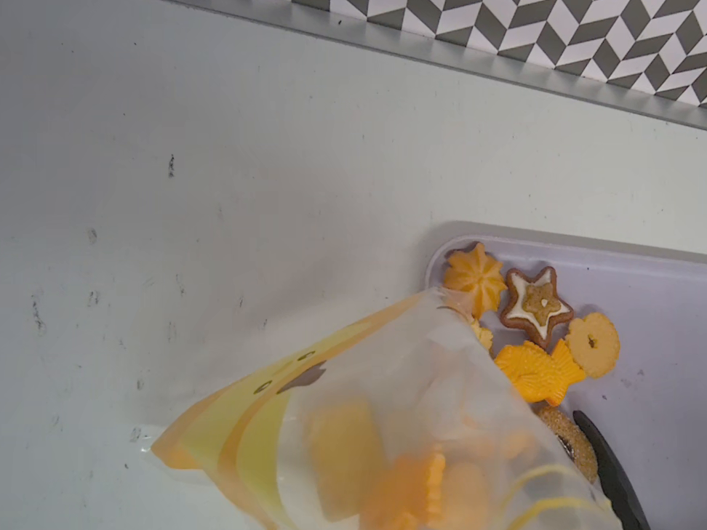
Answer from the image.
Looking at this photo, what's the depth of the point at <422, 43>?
~37.8 cm
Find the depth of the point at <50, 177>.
~31.6 cm
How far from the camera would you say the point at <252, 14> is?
~36.6 cm
